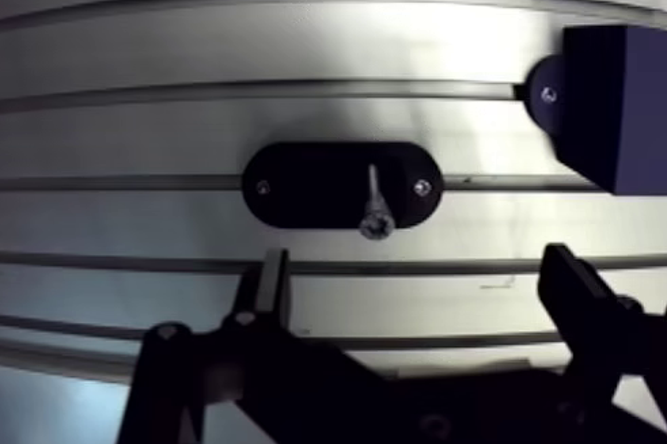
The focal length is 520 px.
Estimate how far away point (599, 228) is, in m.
0.279
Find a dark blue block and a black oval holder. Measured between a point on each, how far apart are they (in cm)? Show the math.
Dark blue block: at (650, 90), depth ≈ 18.8 cm
Black oval holder: at (295, 186), depth ≈ 25.7 cm
Offset in the image plane ≈ 15.9 cm
Depth offset = 25.7 - 18.8 = 6.9 cm
Total distance = √(offset in the image plane² + depth offset²) = √(15.9² + 6.9²) = 17.3 cm
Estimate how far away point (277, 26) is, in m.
0.254
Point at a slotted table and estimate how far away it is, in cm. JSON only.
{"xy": [93, 63], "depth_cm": 26.2}
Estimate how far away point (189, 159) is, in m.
0.276
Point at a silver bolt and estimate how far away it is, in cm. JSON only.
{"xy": [374, 204], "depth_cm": 23.3}
